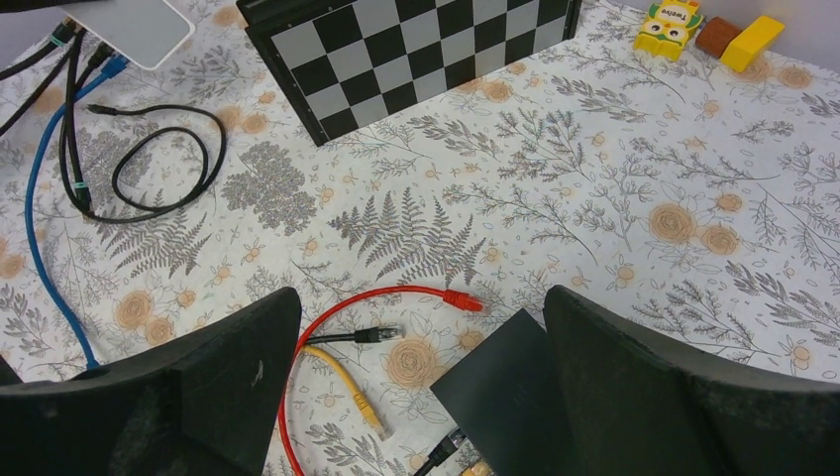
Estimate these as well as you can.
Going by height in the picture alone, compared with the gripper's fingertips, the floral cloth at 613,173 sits higher.
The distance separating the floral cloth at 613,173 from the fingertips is 33.1 cm.
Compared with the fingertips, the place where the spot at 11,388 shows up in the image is lower.
